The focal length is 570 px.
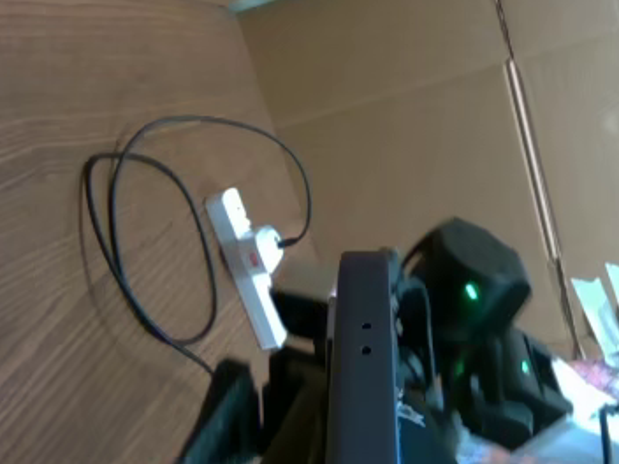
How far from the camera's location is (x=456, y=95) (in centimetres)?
99.9

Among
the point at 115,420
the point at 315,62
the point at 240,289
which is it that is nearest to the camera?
the point at 115,420

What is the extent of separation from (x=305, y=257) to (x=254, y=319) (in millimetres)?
315

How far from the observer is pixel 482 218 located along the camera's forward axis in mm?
1050

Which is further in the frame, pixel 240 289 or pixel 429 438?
pixel 240 289

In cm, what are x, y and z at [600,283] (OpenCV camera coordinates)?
(55.6, 10.0, 104.2)

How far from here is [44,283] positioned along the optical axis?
411 mm

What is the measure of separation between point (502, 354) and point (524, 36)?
29.36 inches

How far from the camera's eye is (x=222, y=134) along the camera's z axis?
0.81m

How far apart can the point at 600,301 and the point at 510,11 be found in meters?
0.57

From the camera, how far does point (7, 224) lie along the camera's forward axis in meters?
0.39

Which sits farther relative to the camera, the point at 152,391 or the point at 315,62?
the point at 315,62

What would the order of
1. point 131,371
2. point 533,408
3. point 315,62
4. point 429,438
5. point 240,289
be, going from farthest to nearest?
point 315,62, point 240,289, point 131,371, point 533,408, point 429,438

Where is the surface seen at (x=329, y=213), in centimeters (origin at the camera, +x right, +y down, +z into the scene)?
(4.1, -3.6, 109.9)

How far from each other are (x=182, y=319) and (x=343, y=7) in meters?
0.67

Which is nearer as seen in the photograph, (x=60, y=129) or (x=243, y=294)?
(x=60, y=129)

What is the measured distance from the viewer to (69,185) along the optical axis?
0.46 meters

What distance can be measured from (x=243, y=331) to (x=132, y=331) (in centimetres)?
22.4

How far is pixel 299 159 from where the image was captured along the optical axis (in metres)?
1.08

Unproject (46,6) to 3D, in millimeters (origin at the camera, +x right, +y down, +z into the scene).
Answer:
(-216, -188, 490)

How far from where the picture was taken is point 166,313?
54.9cm

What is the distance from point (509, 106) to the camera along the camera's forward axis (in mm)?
986

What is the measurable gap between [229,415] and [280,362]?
0.04 metres
